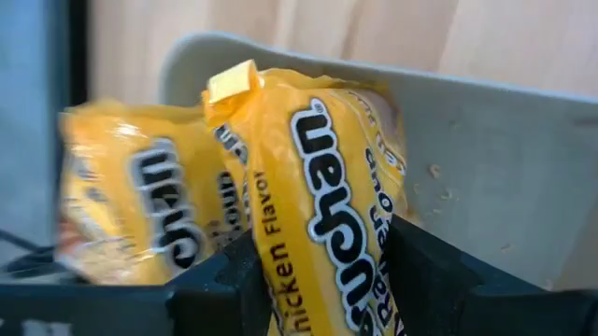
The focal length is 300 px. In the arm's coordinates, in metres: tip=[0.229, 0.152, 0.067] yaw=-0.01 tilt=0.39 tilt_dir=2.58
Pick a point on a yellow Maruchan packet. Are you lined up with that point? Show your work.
Yellow Maruchan packet: at (318, 188)
Going straight down, the gripper lands at: (329, 223)
Gap right in the picture ≈ 0.004 m
Gap up in the picture ≈ 0.019 m
Picture right, in the arm's axes = (cos(yaw), sin(yaw)) = (cos(-0.01), sin(-0.01)) = (1.000, -0.010)
Picture up, in the arm's axes = (-sin(yaw), cos(yaw)) = (0.010, 1.000)
Move = gap right × picture right + gap up × picture up = 0.004 × (1.000, -0.010) + 0.019 × (0.010, 1.000) = (0.004, 0.019) m
New position = tip + move = (0.229, 0.152) + (0.004, 0.019) = (0.233, 0.171) m
Length of the move = √(0.004² + 0.019²) = 0.019 m
Lined up (within 0.02 m)? 0.019 < 0.02, so yes
